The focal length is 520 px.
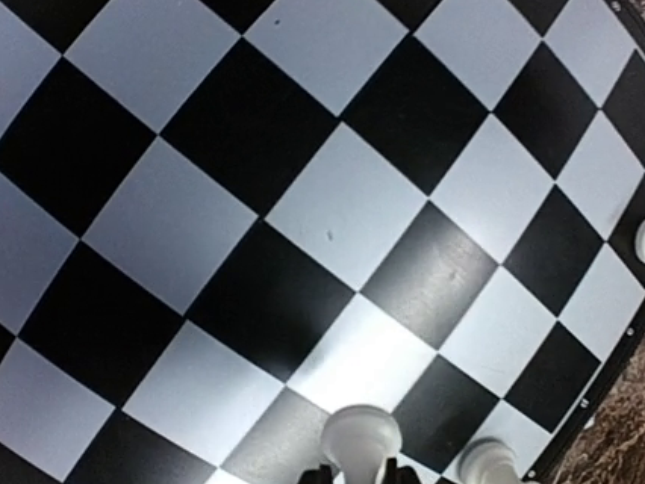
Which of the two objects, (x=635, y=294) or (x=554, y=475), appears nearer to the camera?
(x=635, y=294)

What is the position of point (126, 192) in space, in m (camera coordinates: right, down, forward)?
(-0.047, -0.011, 0.118)

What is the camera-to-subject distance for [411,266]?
13.9 centimetres

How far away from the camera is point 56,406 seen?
12.1cm

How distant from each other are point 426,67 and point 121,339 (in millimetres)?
106

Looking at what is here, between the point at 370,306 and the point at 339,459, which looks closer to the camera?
the point at 339,459

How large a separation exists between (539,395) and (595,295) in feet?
0.127

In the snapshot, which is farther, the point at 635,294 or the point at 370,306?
the point at 635,294

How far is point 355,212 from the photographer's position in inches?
5.24

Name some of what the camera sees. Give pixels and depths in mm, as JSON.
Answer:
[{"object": "small white plastic pawn", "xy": [361, 440], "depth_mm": 105}]

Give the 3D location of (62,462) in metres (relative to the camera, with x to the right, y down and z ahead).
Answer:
(-0.072, 0.061, 0.123)

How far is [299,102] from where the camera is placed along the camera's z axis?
125 mm

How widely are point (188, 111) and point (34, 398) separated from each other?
0.279ft

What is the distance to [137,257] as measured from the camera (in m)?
0.121

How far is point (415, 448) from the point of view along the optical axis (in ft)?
0.489

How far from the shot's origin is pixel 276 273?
13.0 centimetres

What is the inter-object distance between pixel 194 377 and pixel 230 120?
66 millimetres

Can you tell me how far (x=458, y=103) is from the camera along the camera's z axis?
5.36 inches
